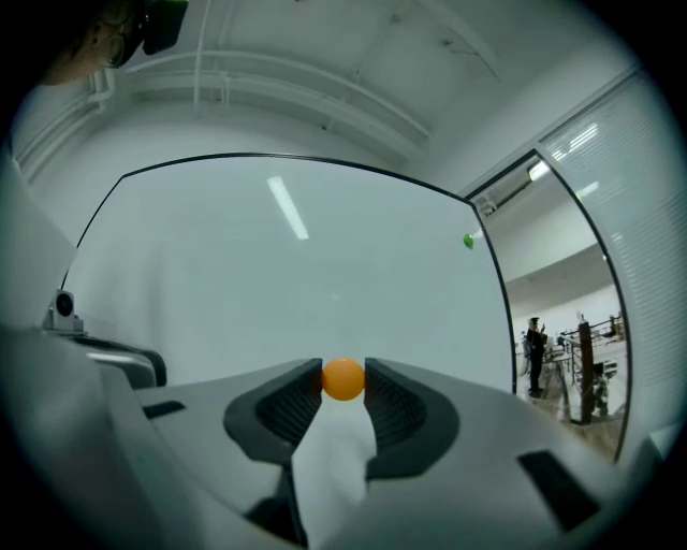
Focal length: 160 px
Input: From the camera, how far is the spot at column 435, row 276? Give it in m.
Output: It's roughly 0.255 m from the lens.
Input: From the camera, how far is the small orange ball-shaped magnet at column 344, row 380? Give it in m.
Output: It's roughly 0.094 m from the lens.
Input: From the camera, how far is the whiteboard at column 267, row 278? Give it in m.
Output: It's roughly 0.202 m from the lens.
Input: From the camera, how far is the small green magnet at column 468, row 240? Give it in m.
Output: It's roughly 0.305 m from the lens.
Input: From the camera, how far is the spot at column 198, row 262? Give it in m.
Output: It's roughly 0.188 m from the lens.
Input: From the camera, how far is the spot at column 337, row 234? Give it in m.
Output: It's roughly 0.248 m from the lens.
